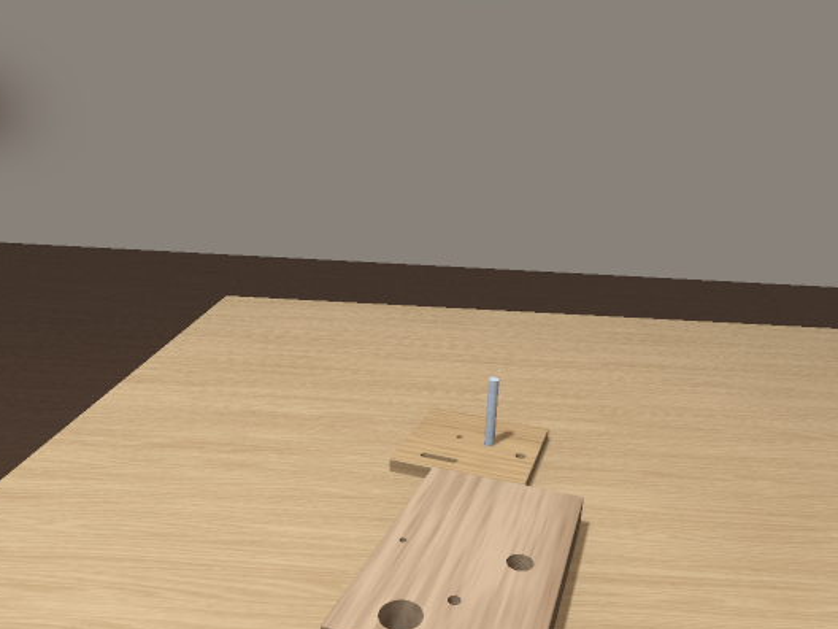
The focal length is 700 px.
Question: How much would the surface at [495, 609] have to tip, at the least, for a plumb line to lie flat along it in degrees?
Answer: 90

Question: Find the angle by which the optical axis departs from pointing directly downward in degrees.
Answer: 73

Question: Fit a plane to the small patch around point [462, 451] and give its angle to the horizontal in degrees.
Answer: 1

